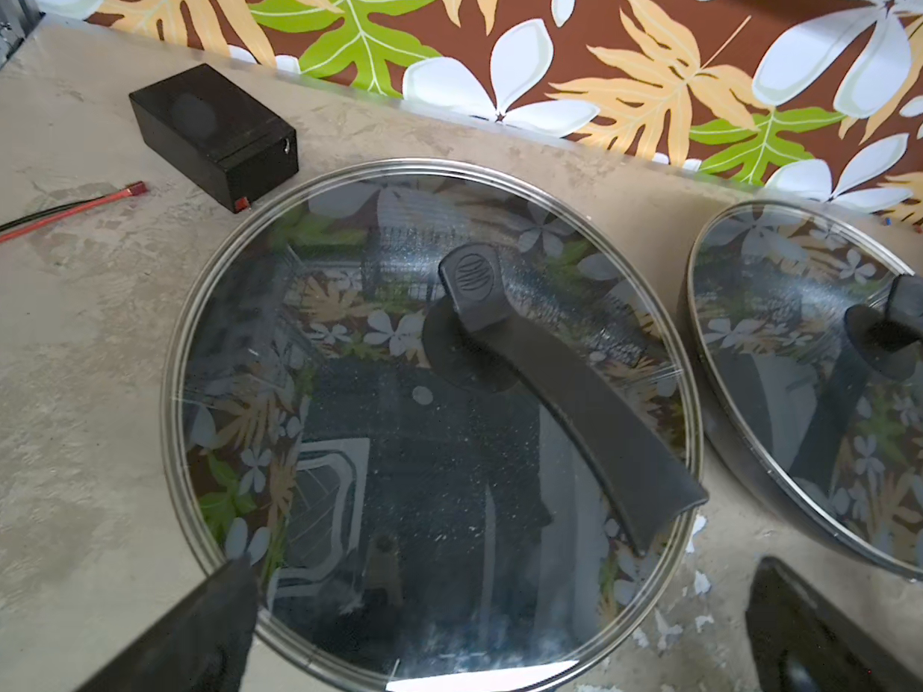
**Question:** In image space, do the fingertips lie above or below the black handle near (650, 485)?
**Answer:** below

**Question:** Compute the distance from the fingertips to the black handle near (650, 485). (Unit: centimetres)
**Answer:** 11.1

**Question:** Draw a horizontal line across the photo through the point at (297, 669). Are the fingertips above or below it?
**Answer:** above

